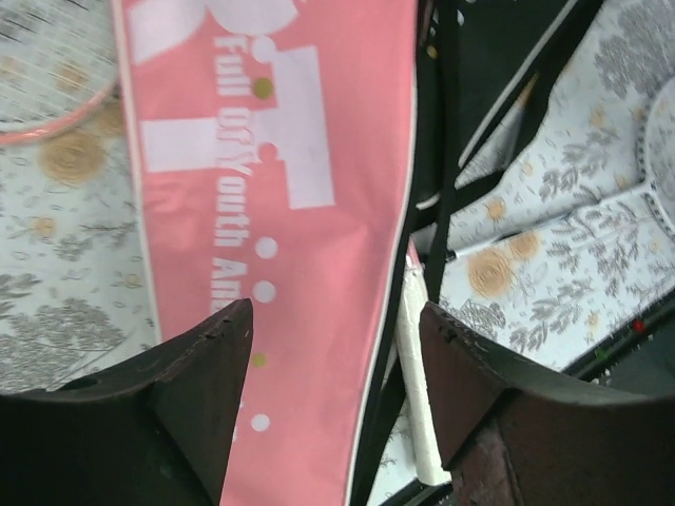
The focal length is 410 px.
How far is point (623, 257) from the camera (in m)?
0.37
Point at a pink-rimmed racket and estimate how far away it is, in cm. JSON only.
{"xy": [57, 42], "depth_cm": 27.9}
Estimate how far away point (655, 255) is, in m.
0.38
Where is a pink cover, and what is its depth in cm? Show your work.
Location: (270, 108)
Edges: (149, 253), (394, 253)
Span in pixels = 394 - 149 = 245 px
True span: about 13.9 cm
Distance from the camera = focal length * true span / span in pixels = 410 * 13.9 / 245 = 23.3 cm
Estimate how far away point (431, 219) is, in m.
0.33
